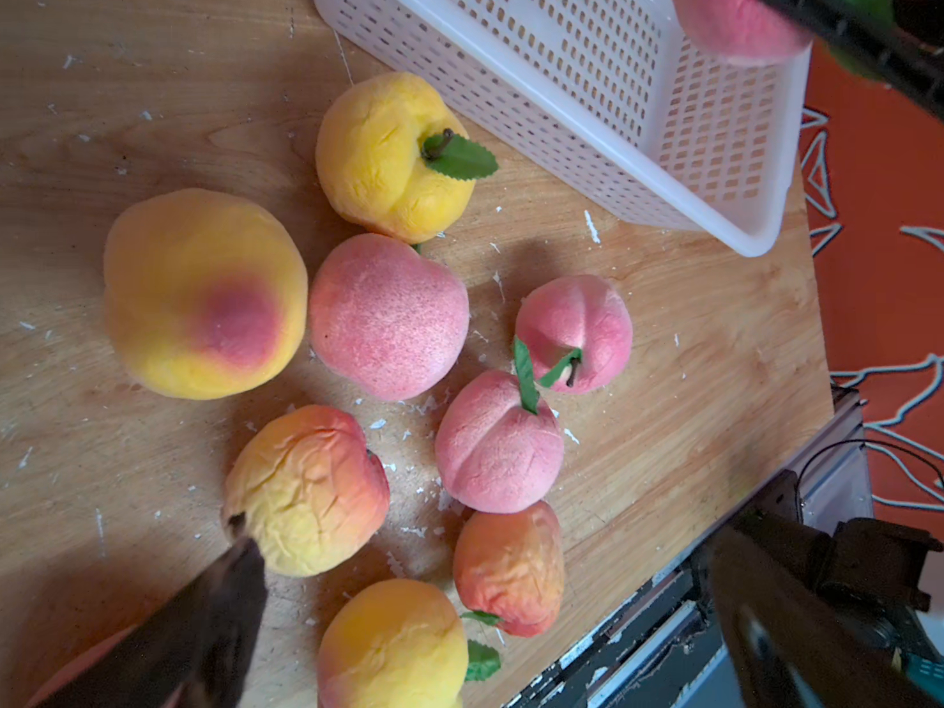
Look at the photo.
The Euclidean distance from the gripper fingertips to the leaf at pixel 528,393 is 14.9 centimetres.
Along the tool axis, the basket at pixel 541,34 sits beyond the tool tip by 30.7 centimetres.
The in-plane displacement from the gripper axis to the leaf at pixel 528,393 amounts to 3.1 centimetres right and 5.7 centimetres down.
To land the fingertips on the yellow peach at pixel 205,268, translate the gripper 9.5 centimetres left, 3.4 centimetres up and 8.0 centimetres forward.
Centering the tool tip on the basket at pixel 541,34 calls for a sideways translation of 5.0 centimetres right.
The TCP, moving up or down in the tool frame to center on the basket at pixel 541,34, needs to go 11.8 centimetres up.
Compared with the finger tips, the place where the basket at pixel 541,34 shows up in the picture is higher.
